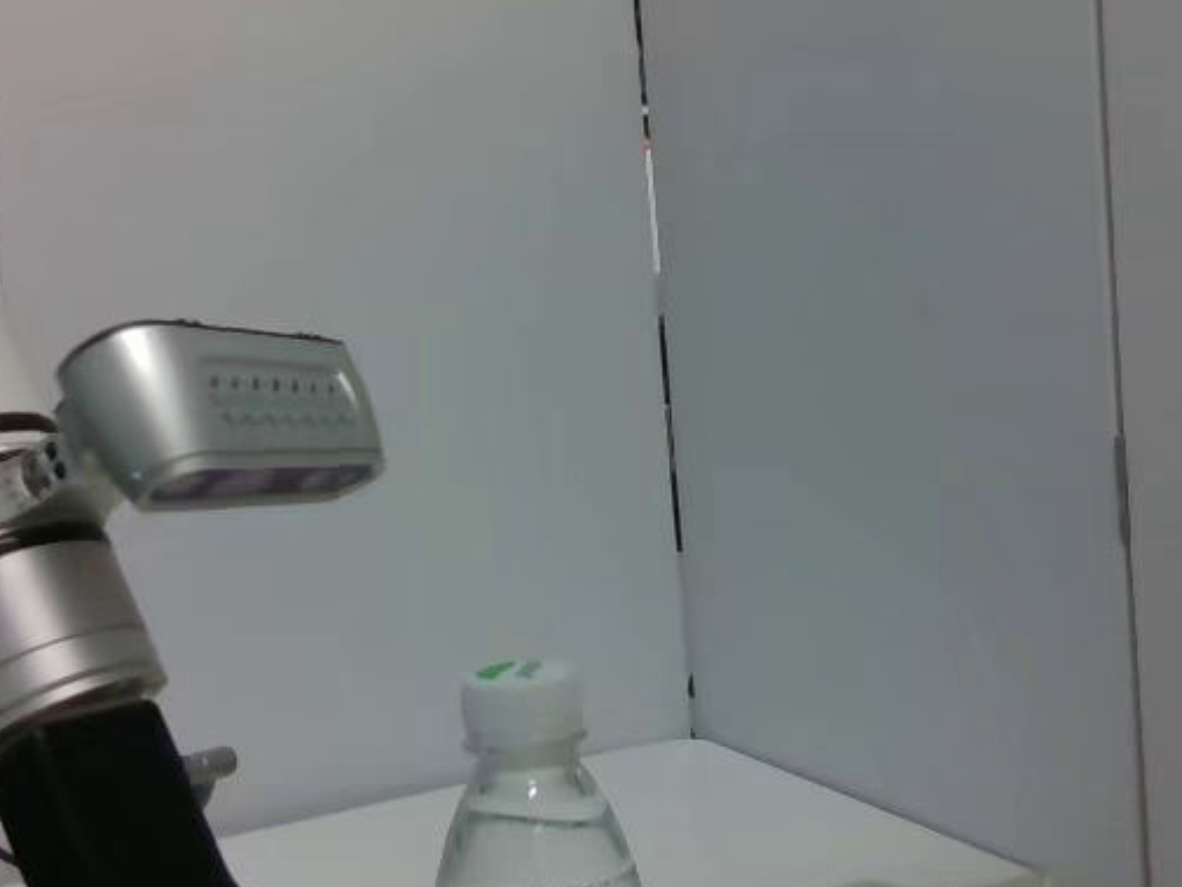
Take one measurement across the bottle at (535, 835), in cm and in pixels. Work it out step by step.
Physical size ≈ 4.8 cm
Opposite edges: (448, 835), (623, 835)
Size in the image = 623 − 448 = 175 px
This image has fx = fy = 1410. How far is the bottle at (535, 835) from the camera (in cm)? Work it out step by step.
Distance = focal length × physical size ÷ size in the image = 1410 × 4.8 ÷ 175 = 38.7 cm
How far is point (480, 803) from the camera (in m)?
0.38
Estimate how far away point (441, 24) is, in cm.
89.2
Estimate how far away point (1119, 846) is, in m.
0.64
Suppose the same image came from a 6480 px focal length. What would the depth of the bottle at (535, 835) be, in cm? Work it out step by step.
Distance = focal length × physical size ÷ size in the image = 6480 × 4.8 ÷ 175 = 177.7 cm
